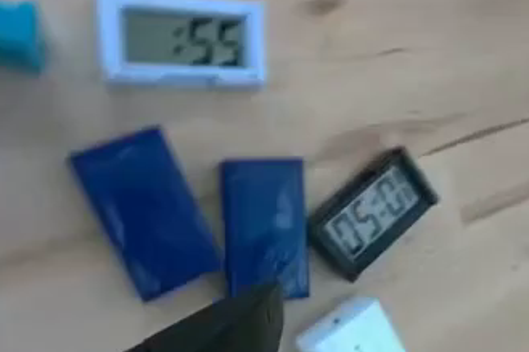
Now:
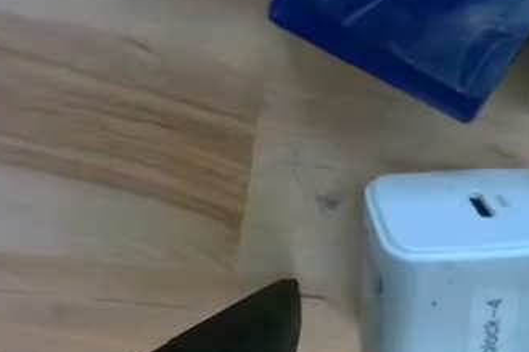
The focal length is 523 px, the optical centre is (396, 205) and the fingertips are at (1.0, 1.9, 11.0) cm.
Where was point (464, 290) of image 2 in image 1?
[341, 349]
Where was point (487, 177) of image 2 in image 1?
[335, 311]
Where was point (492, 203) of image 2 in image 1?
[339, 317]
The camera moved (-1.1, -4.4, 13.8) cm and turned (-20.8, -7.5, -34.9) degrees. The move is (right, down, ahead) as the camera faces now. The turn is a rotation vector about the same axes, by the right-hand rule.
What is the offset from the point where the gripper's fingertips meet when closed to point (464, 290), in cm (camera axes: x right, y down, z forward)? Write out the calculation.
Match in image 1: (341, 349)
Lens distortion: small
Without the rotation = (341, 349) rotated by (20.8, 7.5, 34.9) degrees = (392, 131)
Disparity in y = 131 - 290 = -159 px
Pixels from centre = 131 - 205 = -74 px
Depth = (focal length * move down - pixels from centre * move ahead) / disparity = (523 * (-4.4) - (-74) * 13.8) / (-159) = (-2301.2 - (-1021.2)) / (-159) = -1280 / (-159) = 8.1 cm
Right of the camera = (x - centre x) * depth / focal length = (464 - 396) * 8.1 / 523 = 1.1 cm
Down from the camera = (y - centre y) * depth / focal length = (290 - 205) * 8.1 / 523 = 1.3 cm
Offset = (right, down, depth) - fingertips = (1.1, 1.3, 8.1) - (1.0, 1.9, 11.0) = (0.1, -0.6, -2.9) cm
If I closed now, would that point be between the fingertips? maybe
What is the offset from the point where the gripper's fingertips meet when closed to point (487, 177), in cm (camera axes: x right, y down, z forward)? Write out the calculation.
Match in image 1: (335, 311)
Lens distortion: small
Without the rotation = (335, 311) rotated by (20.8, 7.5, 34.9) degrees = (408, 97)
Disparity in y = 97 - 177 = -80 px
Pixels from centre = 97 - 205 = -108 px
Depth = (focal length * move down - pixels from centre * move ahead) / disparity = (523 * (-4.4) - (-108) * 13.8) / (-80) = (-2301.2 - (-1490.4)) / (-80) = -810.8 / (-80) = 10.1 cm
Right of the camera = (x - centre x) * depth / focal length = (487 - 396) * 10.1 / 523 = 1.8 cm
Down from the camera = (y - centre y) * depth / focal length = (177 - 205) * 10.1 / 523 = -0.5 cm
Offset = (right, down, depth) - fingertips = (1.8, -0.5, 10.1) - (1.0, 1.9, 11.0) = (0.8, -2.4, -0.9) cm
If I closed now, would that point be between the fingertips? no
